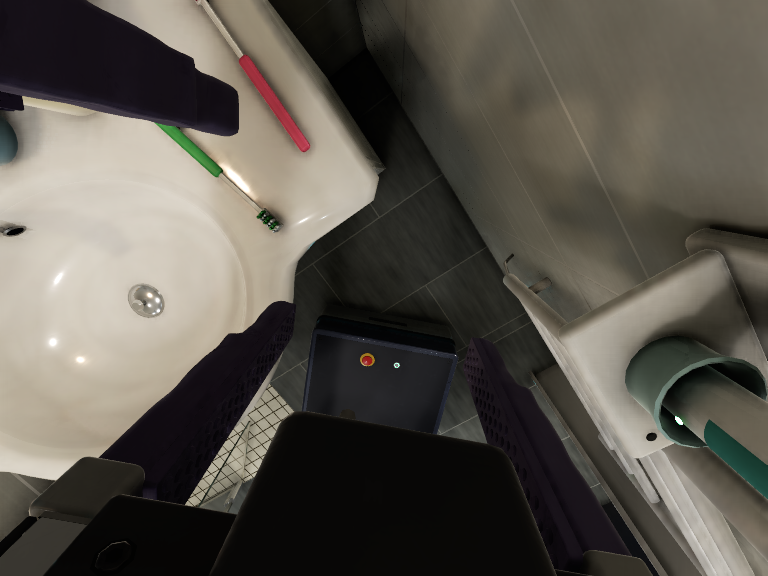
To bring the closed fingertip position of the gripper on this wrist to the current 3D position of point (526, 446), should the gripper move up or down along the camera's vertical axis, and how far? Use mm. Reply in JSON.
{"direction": "down", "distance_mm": 21}

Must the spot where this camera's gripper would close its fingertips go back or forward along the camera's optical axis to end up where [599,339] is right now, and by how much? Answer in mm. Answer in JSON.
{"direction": "forward", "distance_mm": 23}

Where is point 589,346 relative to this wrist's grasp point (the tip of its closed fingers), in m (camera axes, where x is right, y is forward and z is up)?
(0.111, 0.024, -0.009)

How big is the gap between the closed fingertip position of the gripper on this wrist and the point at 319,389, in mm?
1111

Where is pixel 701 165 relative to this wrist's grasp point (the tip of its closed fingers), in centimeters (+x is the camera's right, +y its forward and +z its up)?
(15.7, 1.0, 8.3)

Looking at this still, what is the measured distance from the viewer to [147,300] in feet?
1.868

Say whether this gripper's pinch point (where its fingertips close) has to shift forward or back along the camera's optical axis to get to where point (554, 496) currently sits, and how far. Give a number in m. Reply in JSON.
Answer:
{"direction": "back", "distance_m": 0.083}

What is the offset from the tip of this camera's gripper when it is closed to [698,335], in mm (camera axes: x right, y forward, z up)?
(165, 20, -2)

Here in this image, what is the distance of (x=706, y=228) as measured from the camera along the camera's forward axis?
195mm

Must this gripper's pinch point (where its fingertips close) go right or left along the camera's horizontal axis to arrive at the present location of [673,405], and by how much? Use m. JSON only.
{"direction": "right", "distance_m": 0.140}

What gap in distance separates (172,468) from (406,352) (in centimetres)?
110.1

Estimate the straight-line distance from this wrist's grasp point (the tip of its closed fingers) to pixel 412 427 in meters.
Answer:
1.174

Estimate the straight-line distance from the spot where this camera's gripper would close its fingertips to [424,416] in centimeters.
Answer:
114.8

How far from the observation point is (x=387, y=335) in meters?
1.190

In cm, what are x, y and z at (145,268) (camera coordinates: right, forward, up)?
(-37.2, 56.0, 3.0)

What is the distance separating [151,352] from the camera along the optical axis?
60.4cm

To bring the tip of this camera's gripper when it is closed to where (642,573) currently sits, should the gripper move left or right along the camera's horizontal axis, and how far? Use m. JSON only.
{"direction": "right", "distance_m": 0.050}

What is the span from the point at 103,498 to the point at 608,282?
0.441 meters

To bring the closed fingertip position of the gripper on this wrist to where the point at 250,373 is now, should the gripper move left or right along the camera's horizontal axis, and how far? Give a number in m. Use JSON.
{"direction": "left", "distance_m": 0.040}

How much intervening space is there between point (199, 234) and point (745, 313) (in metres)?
0.574
